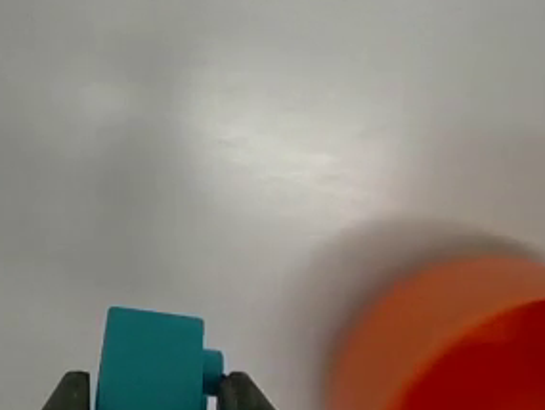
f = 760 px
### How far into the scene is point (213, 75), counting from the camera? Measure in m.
0.351

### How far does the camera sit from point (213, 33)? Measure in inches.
13.7

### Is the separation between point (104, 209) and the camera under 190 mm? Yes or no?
No.

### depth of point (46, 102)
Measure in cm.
33.8

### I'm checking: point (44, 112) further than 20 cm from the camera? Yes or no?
Yes.

